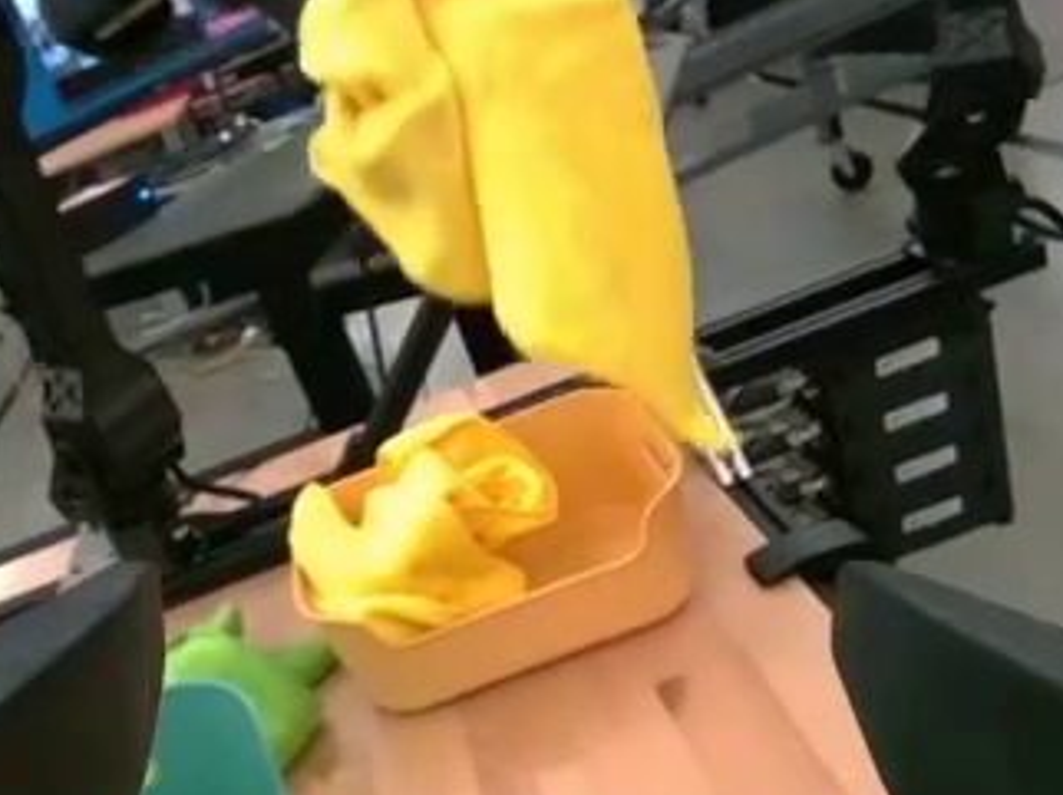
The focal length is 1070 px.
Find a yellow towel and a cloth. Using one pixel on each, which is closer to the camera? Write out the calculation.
Yellow towel: at (490, 150), depth: about 38.2 cm
Cloth: at (404, 565), depth: about 54.5 cm
Compare the depths: 38.2 < 54.5
Closer: yellow towel
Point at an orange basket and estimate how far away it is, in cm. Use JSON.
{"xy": [622, 473], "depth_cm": 62.4}
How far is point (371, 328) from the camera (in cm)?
120.7
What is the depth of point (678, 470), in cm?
55.2
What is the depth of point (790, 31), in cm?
266.7
